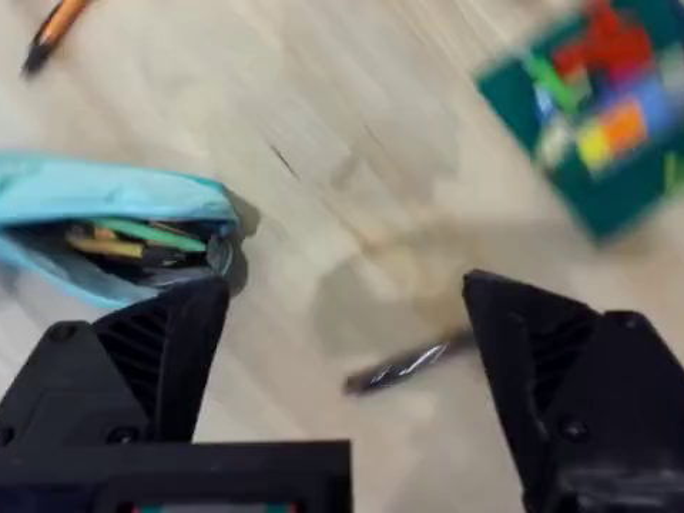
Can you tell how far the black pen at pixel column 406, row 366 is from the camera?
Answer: 40.0 centimeters
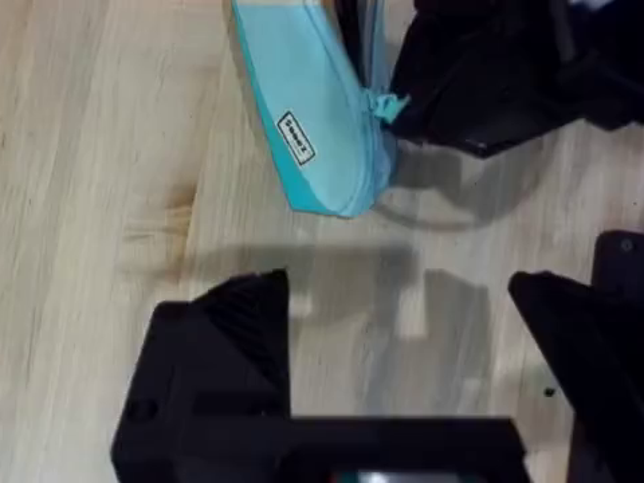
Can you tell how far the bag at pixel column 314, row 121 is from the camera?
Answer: 29.6 centimeters
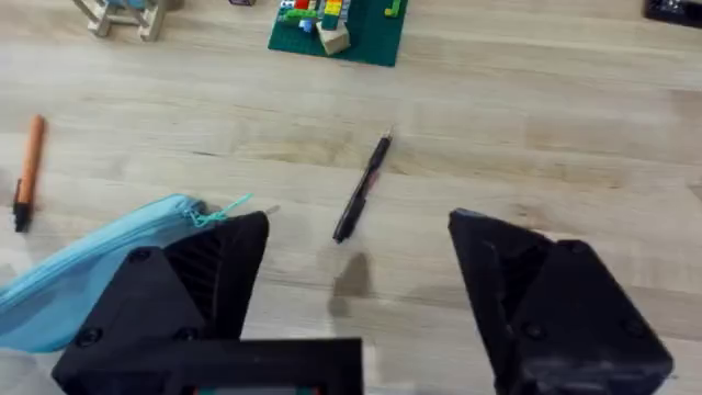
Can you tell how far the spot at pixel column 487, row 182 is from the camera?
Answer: 44.0 centimeters
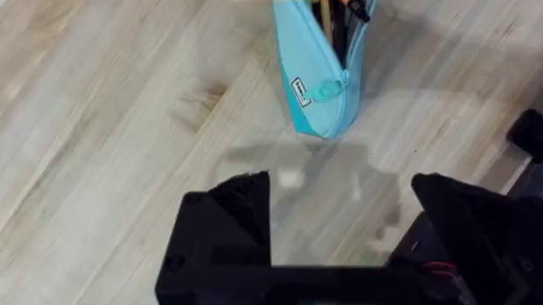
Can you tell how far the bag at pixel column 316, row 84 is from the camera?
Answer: 33.6 centimeters
